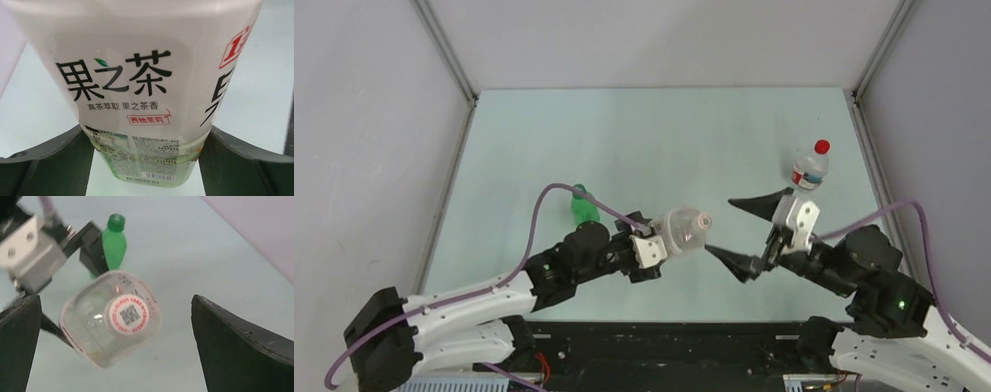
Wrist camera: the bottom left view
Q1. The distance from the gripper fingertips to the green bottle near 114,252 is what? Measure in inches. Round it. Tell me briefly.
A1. 15 inches.

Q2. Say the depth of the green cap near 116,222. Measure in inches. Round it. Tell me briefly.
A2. It's about 20 inches away.

